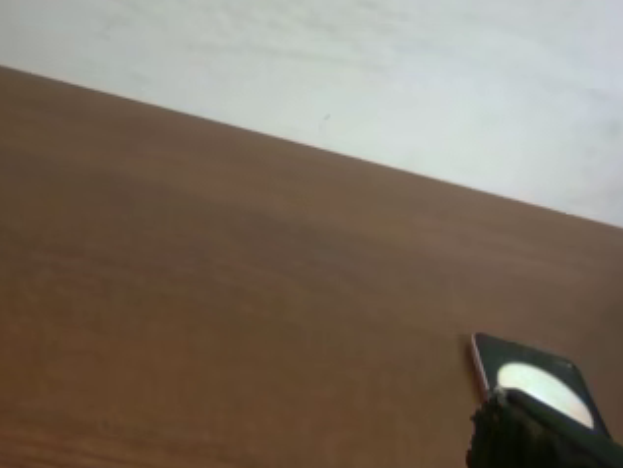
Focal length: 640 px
### please estimate depth for point (71, 20)
(in centimetres) A rough figure will do.
55

### Along the viewing direction, how far away is point (234, 427), in centimetres? A rough figure will do.
32

### How far from the camera would you say point (622, 309) is, in centimetres? A rough figure will do.
58

